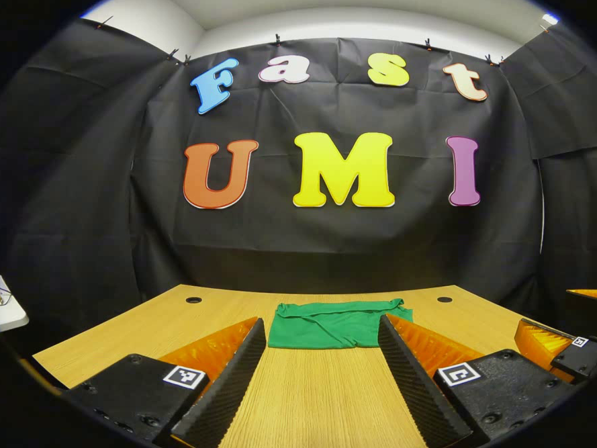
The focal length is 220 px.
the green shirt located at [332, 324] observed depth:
47.6 centimeters
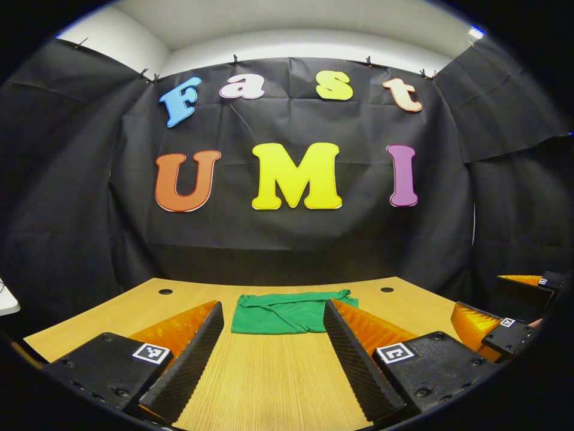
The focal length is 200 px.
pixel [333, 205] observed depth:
71.4 centimeters
